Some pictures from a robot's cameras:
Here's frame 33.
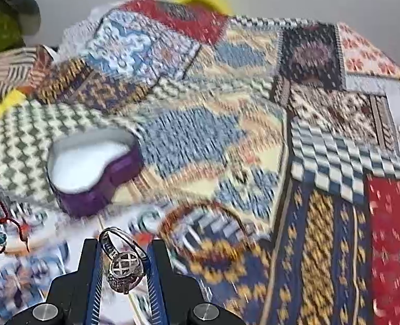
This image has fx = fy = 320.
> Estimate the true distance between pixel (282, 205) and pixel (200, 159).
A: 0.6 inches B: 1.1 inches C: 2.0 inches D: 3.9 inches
D
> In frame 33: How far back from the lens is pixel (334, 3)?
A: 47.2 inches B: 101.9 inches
A
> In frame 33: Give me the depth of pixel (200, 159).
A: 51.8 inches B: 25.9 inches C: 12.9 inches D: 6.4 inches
C
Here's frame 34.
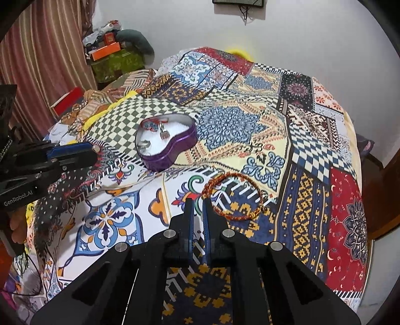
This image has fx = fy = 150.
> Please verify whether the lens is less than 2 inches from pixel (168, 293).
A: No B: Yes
A
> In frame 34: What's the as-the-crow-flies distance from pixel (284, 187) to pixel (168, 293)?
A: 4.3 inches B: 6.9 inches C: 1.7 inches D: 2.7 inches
B
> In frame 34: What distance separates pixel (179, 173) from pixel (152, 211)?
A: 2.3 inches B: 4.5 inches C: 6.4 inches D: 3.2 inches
A
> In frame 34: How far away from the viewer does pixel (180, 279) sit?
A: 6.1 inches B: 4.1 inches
B
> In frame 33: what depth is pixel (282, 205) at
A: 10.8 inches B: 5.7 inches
A
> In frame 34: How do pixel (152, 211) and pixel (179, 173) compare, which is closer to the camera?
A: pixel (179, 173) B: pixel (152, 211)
B
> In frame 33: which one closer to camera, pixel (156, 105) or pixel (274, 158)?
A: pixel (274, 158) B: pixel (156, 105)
A
